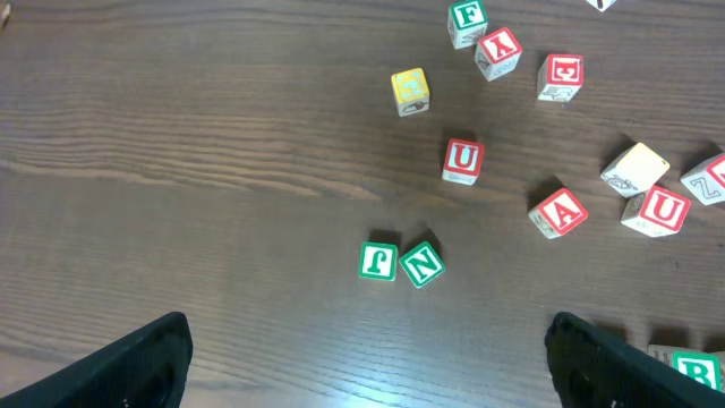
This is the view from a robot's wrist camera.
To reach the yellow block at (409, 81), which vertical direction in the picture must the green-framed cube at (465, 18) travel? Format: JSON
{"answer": "down"}
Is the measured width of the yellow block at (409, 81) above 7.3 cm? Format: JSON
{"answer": false}
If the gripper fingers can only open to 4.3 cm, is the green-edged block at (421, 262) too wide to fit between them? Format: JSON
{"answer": false}
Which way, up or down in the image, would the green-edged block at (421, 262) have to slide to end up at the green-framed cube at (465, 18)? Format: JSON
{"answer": "up"}
